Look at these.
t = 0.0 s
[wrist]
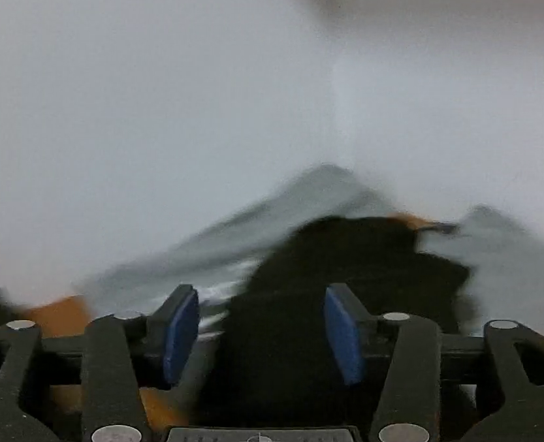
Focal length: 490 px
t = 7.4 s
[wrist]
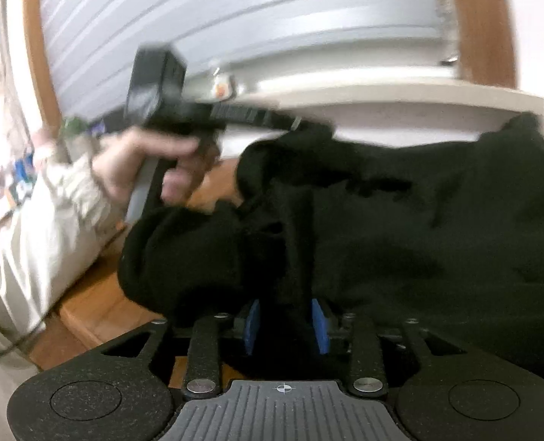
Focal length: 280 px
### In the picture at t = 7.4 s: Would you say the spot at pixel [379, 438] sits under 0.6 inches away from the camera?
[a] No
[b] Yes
[a]

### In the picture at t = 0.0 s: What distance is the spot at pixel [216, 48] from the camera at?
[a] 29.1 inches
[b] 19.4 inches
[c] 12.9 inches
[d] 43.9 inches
[b]

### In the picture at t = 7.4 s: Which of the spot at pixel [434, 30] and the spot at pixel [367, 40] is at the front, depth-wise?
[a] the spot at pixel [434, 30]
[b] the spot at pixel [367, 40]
[a]

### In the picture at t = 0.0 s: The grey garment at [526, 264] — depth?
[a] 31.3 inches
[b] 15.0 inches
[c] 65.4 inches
[b]

